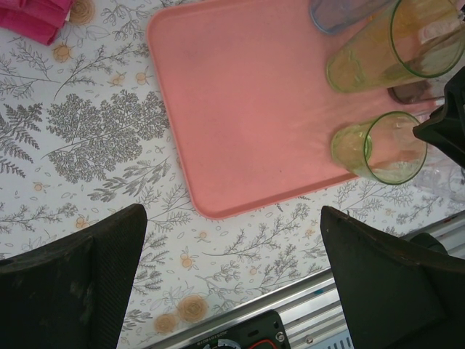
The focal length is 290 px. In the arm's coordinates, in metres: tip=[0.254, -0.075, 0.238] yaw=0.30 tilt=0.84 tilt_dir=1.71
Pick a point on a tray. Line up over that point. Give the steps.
Tray: at (240, 94)
Spot straight below the gripper: (202, 181)
Offset right in the image ≈ 0.049 m
Offset up in the image ≈ 0.114 m
Image right, in the arm's axes = (cos(yaw), sin(yaw)) = (cos(0.30), sin(0.30)) = (0.955, 0.296)
Image up, in the arm's axes = (-sin(yaw), cos(yaw)) = (-0.296, 0.955)
Move = offset right × image right + offset up × image up = 0.049 × (0.955, 0.296) + 0.114 × (-0.296, 0.955) = (0.013, 0.123) m
New position = tip + move = (0.254, -0.075) + (0.013, 0.123) = (0.267, 0.048) m
Distance to move = √(0.013² + 0.123²) = 0.124 m
Lined up before moving (within 0.02 m)? 0.124 ≥ 0.02, so no
